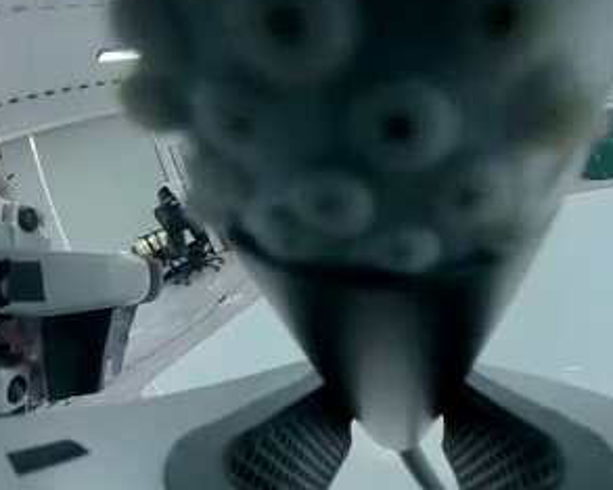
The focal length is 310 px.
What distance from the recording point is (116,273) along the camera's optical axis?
16.5 centimetres

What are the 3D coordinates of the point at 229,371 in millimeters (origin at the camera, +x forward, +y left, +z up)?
(644, 161, -253)

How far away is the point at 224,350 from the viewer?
69.9 cm

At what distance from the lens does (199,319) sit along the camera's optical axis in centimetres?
301.3

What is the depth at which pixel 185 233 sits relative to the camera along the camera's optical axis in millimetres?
4093

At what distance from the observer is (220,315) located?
2936 millimetres

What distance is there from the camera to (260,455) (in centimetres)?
7.6

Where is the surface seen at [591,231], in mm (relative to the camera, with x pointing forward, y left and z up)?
(563, -673, 14)

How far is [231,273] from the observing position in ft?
12.656

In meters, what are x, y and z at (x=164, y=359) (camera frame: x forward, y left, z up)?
(2.595, 1.181, -0.929)

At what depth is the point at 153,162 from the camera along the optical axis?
16.414 feet

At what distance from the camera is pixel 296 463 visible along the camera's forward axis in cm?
8.8
